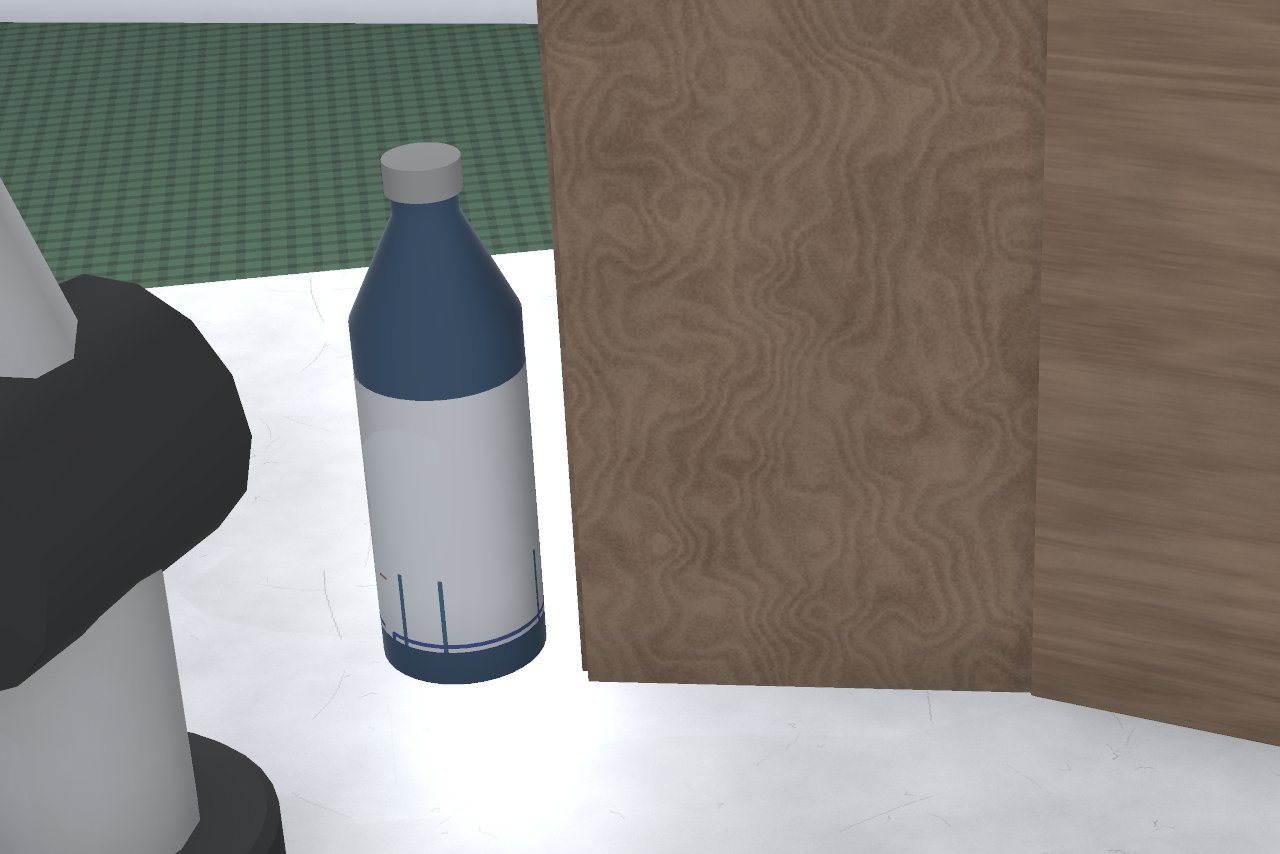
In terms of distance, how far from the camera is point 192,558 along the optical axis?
1.133 m

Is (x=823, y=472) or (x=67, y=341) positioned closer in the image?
(x=67, y=341)

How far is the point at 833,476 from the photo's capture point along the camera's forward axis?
0.973 metres

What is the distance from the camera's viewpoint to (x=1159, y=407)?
3.021 feet

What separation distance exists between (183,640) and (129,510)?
0.276 m

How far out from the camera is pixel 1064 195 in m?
0.901

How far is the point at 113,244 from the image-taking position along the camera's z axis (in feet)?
10.700

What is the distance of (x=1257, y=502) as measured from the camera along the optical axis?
920 millimetres

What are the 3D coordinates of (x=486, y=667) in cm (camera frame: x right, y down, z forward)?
(-6.1, 9.6, 102.9)

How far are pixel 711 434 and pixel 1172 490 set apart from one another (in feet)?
0.562

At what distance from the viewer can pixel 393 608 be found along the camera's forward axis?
3.371ft

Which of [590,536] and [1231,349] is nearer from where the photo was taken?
[1231,349]

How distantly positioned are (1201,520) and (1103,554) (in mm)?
42

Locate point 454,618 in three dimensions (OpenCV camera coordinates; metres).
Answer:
(-0.073, 0.076, 1.017)

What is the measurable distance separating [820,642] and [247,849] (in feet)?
0.815

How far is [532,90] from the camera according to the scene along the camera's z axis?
3.705 m

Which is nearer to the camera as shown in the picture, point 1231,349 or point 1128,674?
point 1231,349
